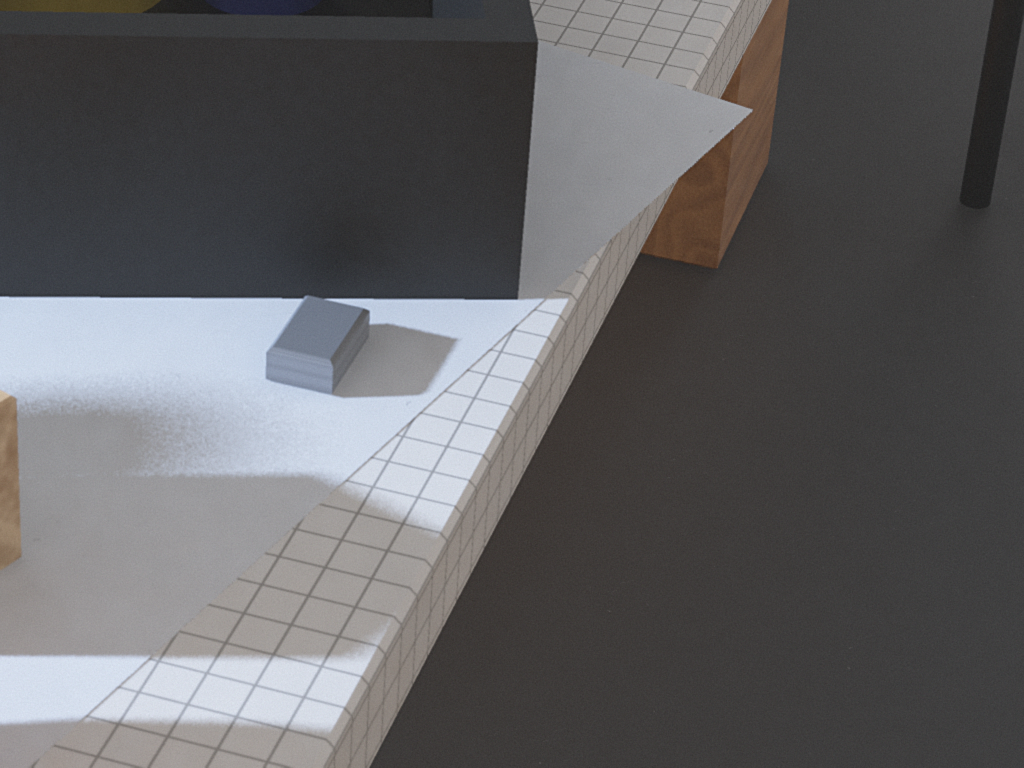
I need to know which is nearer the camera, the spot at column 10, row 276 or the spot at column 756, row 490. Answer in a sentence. Looking at the spot at column 10, row 276 and the spot at column 756, row 490, what sits nearer the lens is the spot at column 10, row 276.
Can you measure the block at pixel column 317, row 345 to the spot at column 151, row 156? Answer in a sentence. From the block at pixel column 317, row 345 to the spot at column 151, row 156 it is 6.3 centimetres.
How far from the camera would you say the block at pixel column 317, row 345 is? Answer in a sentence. The image puts the block at pixel column 317, row 345 at a depth of 74.2 centimetres.
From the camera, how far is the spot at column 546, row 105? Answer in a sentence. Relative to the camera, the spot at column 546, row 105 sits at a depth of 87.2 centimetres.
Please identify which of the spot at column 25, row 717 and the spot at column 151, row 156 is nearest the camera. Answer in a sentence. Between the spot at column 151, row 156 and the spot at column 25, row 717, the nearer to the camera turns out to be the spot at column 25, row 717.
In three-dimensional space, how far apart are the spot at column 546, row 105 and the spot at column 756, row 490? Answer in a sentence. Going straight from the spot at column 546, row 105 to the spot at column 756, row 490 covers 148.5 centimetres.
